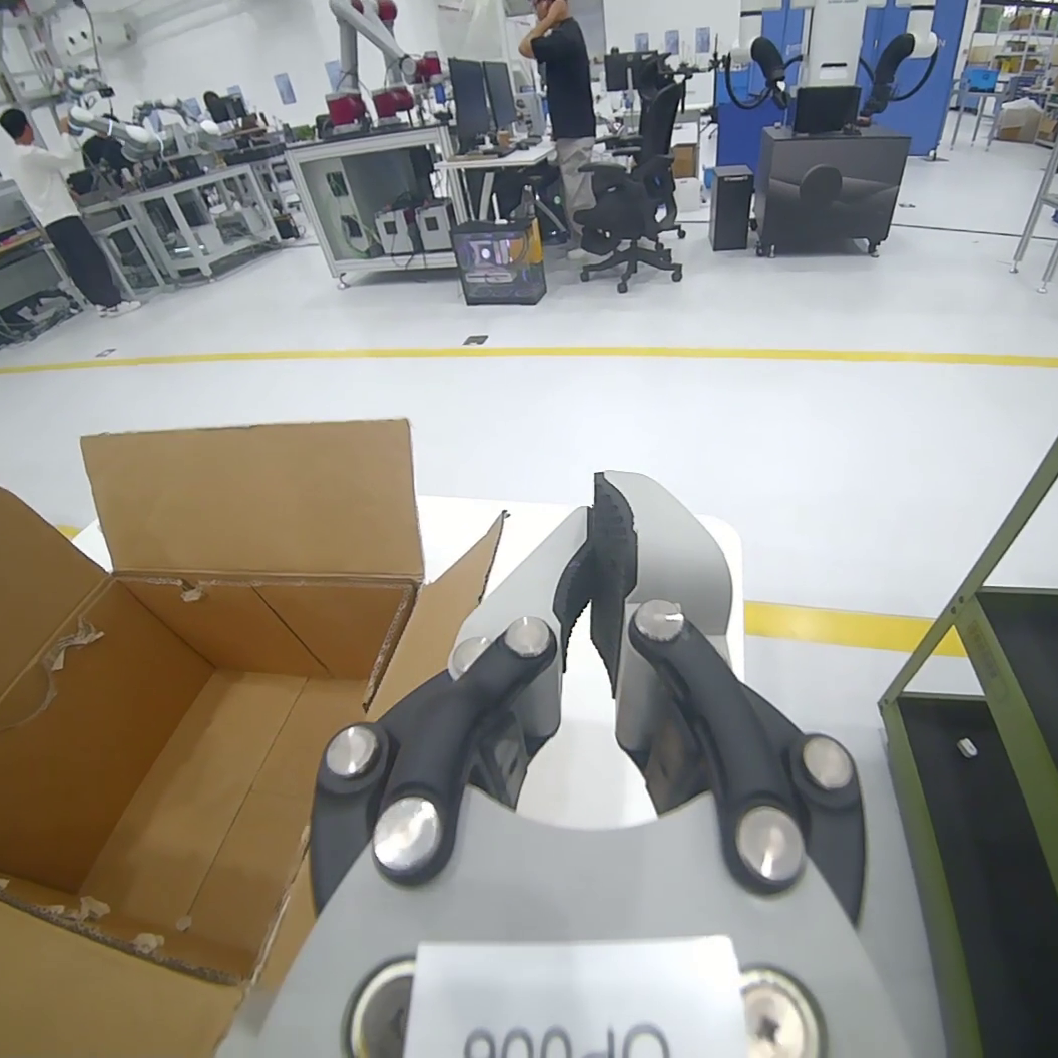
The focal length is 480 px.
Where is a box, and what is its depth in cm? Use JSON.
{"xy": [161, 706], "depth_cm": 45.1}
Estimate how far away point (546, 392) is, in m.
2.074
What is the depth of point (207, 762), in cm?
43.5
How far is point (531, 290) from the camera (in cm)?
281.2
